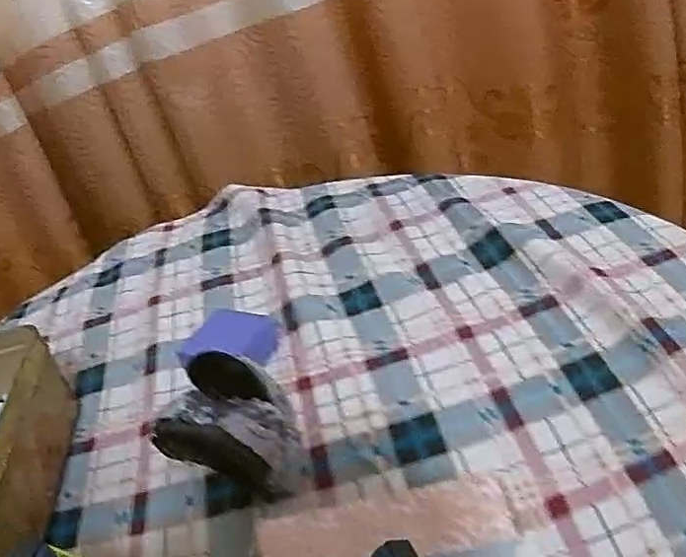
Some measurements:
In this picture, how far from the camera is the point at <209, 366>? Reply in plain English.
252 millimetres.
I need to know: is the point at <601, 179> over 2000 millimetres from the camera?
nope
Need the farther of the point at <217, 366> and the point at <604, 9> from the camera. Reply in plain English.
The farther one is the point at <604, 9>.
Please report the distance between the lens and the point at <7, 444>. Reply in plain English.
Looks like 222 millimetres.
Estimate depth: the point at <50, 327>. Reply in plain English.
Roughly 377 millimetres.
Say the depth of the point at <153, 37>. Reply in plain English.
Maybe 529 millimetres.
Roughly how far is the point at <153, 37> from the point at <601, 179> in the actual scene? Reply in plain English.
Approximately 592 millimetres.
